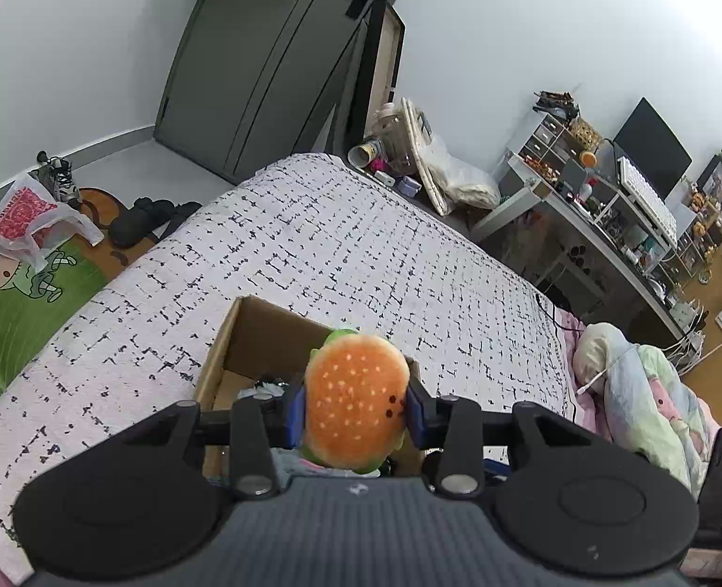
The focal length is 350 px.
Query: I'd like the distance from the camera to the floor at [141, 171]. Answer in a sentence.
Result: Measured from the camera, the floor at [141, 171] is 1121 millimetres away.
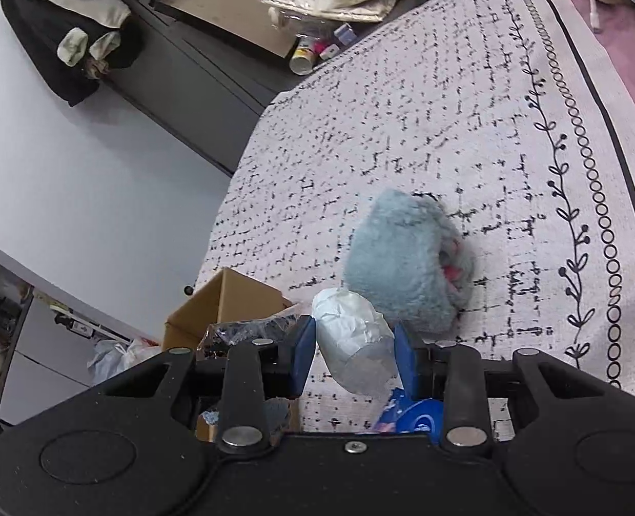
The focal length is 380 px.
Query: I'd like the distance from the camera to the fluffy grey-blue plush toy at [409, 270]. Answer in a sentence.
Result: Measured from the camera, the fluffy grey-blue plush toy at [409, 270] is 233 millimetres away.
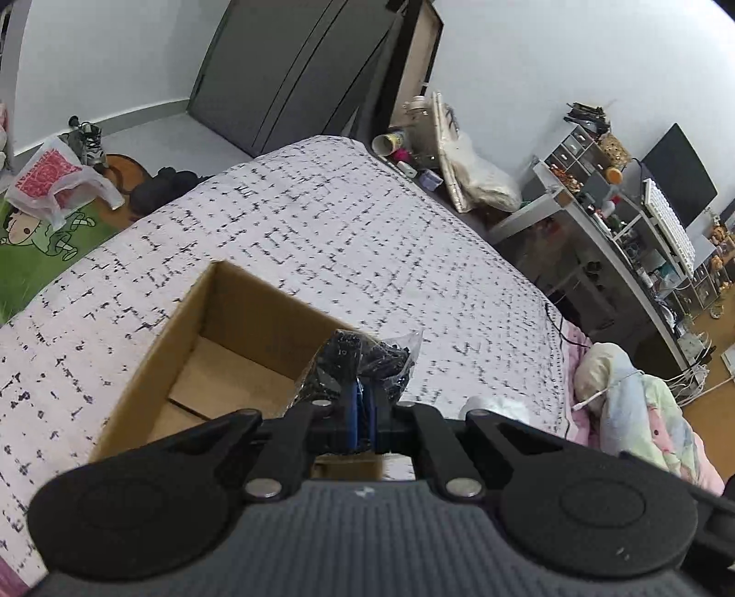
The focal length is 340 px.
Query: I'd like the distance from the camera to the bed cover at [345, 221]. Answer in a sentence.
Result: Measured from the camera, the bed cover at [345, 221] is 497 millimetres away.
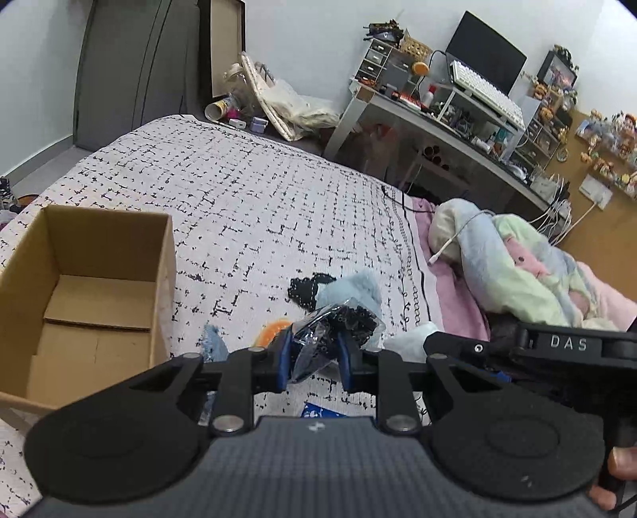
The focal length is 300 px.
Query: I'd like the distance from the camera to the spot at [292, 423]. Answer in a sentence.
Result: Measured from the camera, the spot at [292, 423] is 61 millimetres away.
